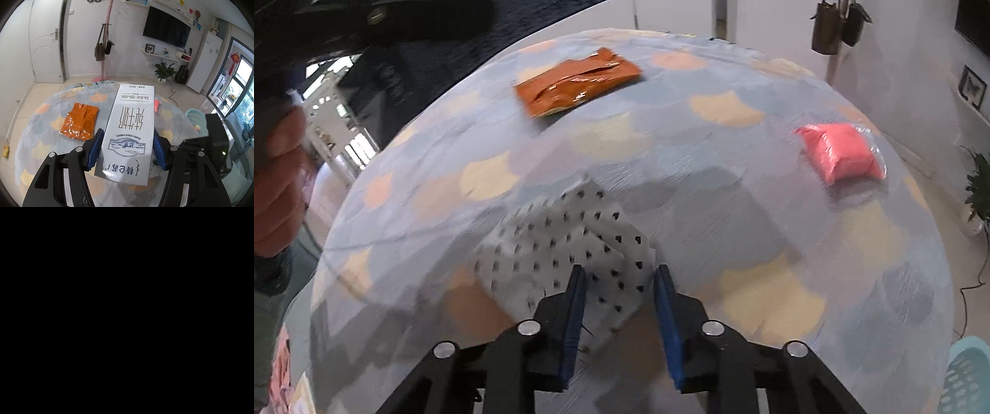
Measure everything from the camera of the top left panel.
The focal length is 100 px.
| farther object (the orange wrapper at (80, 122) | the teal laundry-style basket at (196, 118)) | the teal laundry-style basket |
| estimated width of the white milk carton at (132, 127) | 5.2 centimeters |
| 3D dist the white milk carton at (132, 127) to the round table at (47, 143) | 20.4 centimeters |
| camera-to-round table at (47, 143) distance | 15.6 centimeters |
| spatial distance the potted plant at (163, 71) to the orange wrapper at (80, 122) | 176.2 centimeters |
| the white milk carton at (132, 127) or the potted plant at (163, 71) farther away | the potted plant |
